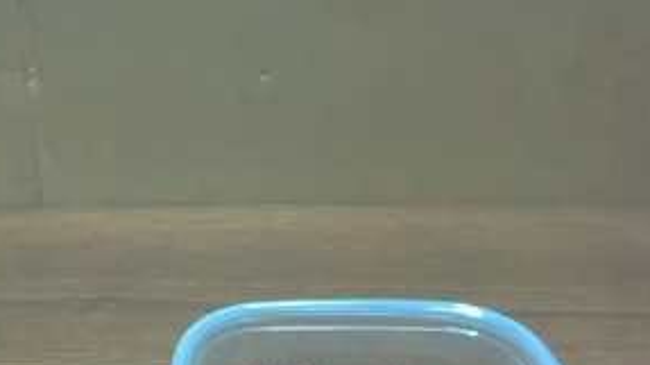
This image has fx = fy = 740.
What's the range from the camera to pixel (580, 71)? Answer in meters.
Estimated at 0.627 meters.

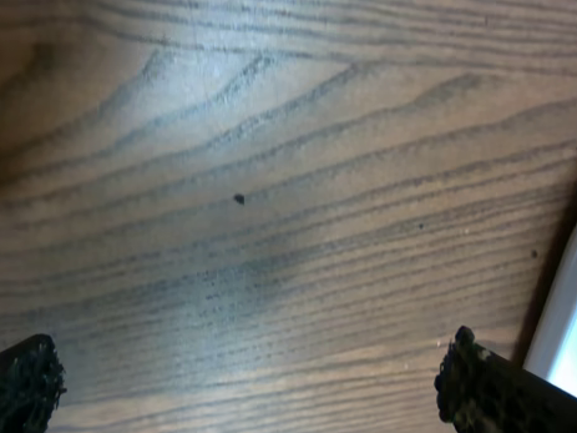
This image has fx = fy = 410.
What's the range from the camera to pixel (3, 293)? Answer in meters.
Estimated at 0.120 meters.

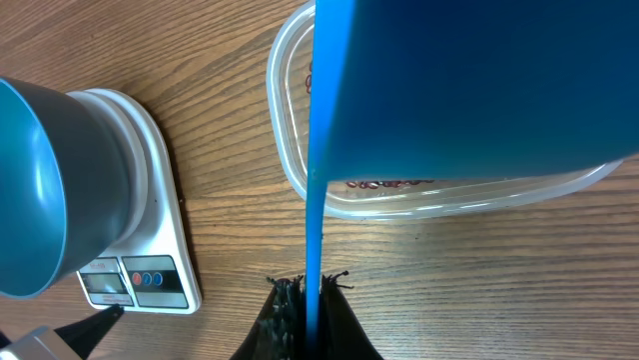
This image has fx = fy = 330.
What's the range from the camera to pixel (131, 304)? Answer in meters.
Estimated at 0.328 meters.

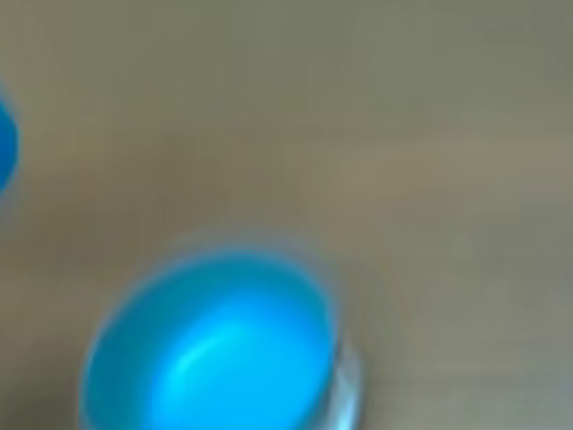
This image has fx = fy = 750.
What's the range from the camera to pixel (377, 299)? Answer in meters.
Estimated at 0.620 meters.

